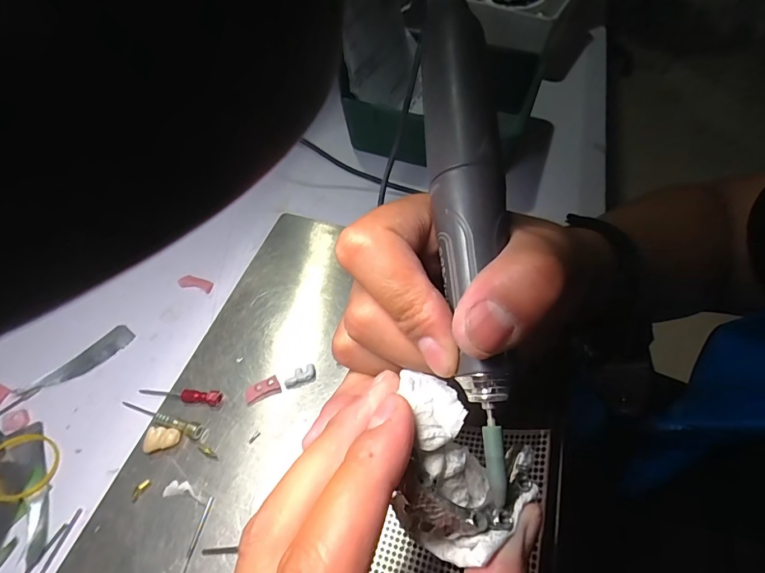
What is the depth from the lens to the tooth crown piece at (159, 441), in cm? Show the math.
Edges: (143, 441), (181, 436)
Real size parallel to the image plane ≈ 2.5 cm
Size in pixels = √((181 - 143)² + (441 - 436)²) = 38 px
Focal length ≈ 400 px
Distance = focal length · real size / size in pixels = 400 · 2.5 / 38 = 26.3 cm
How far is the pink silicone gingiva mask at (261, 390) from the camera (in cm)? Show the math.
Edges: (245, 397), (279, 382)
Real size parallel to the image plane ≈ 2.6 cm
Size in pixels = √((279 - 245)² + (397 - 382)²) = 37 px
Distance = focal length · real size / size in pixels = 400 · 2.6 / 37 = 28.1 cm
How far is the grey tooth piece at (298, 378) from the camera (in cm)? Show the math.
Edges: (284, 383), (315, 371)
Real size parallel to the image plane ≈ 2.4 cm
Size in pixels = √((315 - 284)² + (383 - 371)²) = 33 px
Distance = focal length · real size / size in pixels = 400 · 2.4 / 33 = 29.1 cm
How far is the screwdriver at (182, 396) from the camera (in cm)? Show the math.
Edges: (139, 393), (223, 397)
Real size parallel to the image plane ≈ 5.8 cm
Size in pixels = √((223 - 139)² + (397 - 393)²) = 84 px
Distance = focal length · real size / size in pixels = 400 · 5.8 / 84 = 27.6 cm
